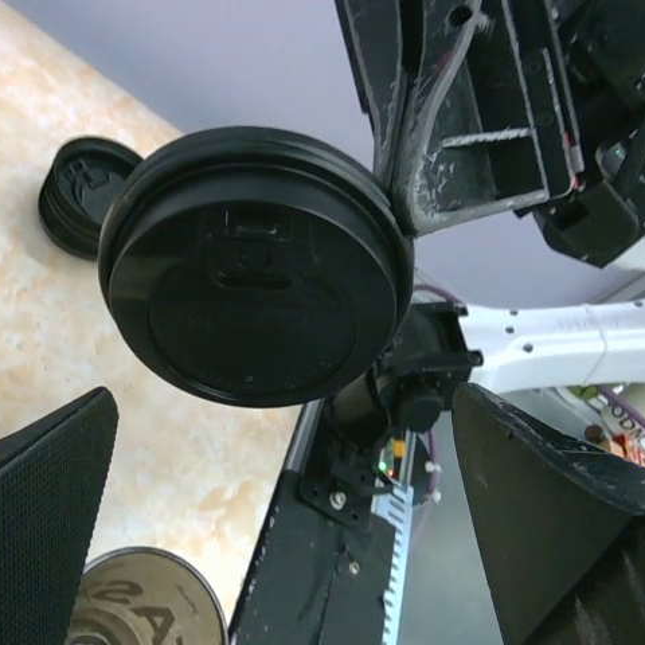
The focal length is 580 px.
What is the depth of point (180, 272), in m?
0.15
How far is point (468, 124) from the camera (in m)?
0.19
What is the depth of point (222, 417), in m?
0.48
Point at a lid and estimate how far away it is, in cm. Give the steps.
Position in the image: (257, 261)
Edges: (98, 267), (411, 267)
Apparent span = 411 - 98 = 313 px
Physical span ≈ 8.3 cm
Depth = focal length × physical span / apparent span = 580 × 8.3 / 313 = 15.4 cm
